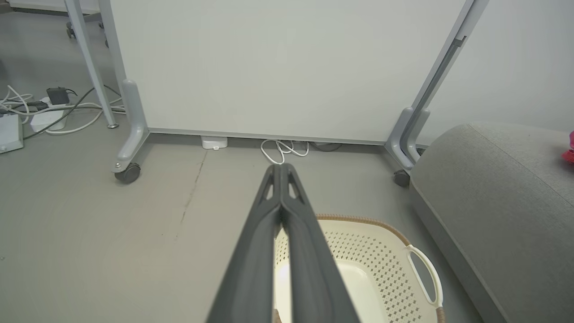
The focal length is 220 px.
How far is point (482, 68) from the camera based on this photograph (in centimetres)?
74.6

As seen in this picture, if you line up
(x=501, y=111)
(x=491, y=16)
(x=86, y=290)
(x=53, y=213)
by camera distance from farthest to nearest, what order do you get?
(x=501, y=111) > (x=491, y=16) > (x=53, y=213) > (x=86, y=290)

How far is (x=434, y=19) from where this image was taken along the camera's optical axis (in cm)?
63.4

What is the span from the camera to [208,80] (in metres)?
0.67

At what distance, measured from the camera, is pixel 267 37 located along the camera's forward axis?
0.62m

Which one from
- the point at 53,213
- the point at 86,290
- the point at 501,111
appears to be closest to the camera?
the point at 86,290

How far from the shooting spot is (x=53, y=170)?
2.077ft

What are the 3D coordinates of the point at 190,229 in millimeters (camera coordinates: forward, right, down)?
(563, -250, 195)

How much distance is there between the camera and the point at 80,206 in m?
0.56

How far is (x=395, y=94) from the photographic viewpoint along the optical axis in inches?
30.76

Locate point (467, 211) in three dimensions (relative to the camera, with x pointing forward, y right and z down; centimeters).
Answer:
(48.3, 40.7, 12.8)

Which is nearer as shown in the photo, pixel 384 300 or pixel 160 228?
pixel 384 300

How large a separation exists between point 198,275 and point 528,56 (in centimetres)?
124.3

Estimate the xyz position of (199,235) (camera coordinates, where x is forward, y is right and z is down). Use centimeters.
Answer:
(55.5, -22.3, 20.7)

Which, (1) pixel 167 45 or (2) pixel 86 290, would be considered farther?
(1) pixel 167 45

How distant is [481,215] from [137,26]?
0.94 metres

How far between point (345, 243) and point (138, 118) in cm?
73.1

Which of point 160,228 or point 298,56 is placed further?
point 298,56

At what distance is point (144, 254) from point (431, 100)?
1.03 meters

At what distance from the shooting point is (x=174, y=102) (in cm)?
70.1

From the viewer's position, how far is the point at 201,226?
22.65 inches

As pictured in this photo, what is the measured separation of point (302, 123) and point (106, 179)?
653 millimetres

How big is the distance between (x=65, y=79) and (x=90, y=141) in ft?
2.14
